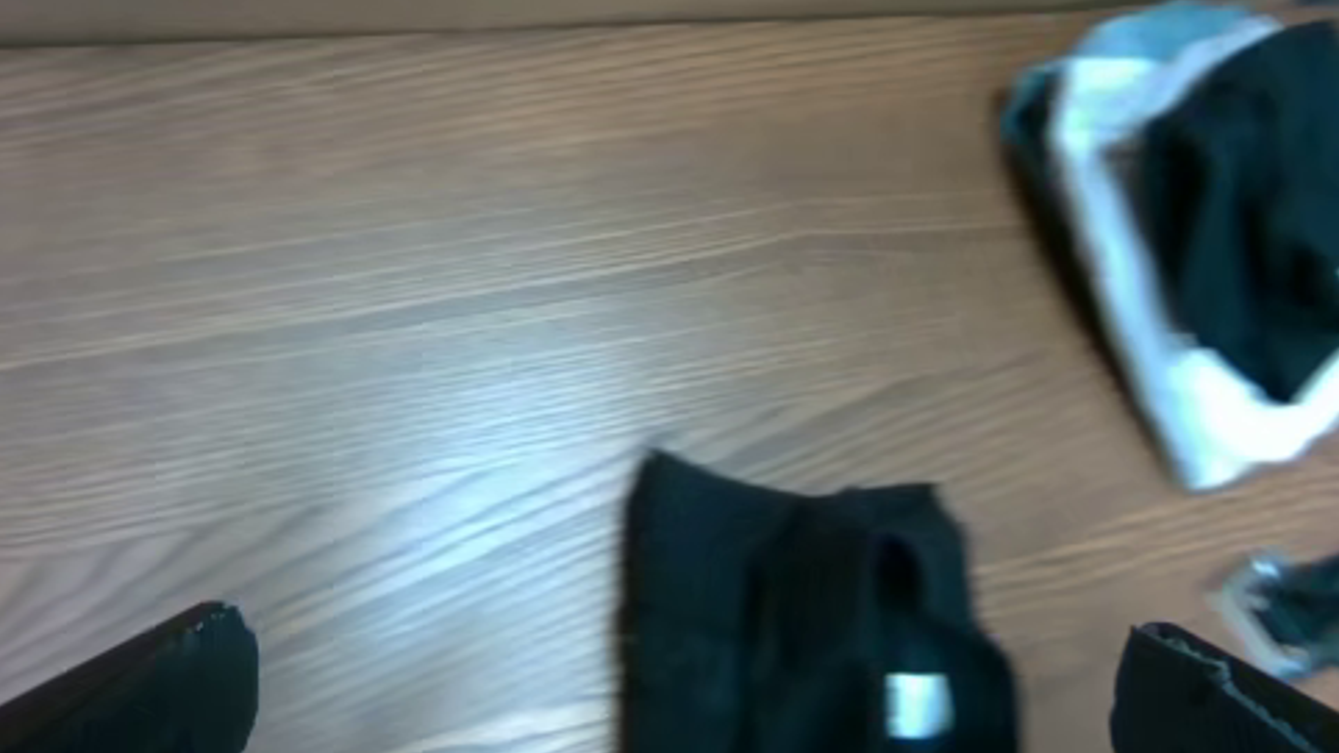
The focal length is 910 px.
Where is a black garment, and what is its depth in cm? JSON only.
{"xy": [795, 593], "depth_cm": 44.6}
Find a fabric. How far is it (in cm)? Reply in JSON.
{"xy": [1087, 98], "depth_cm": 58.6}
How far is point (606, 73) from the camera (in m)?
0.56
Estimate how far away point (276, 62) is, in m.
0.49
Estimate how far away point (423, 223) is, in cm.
49.3
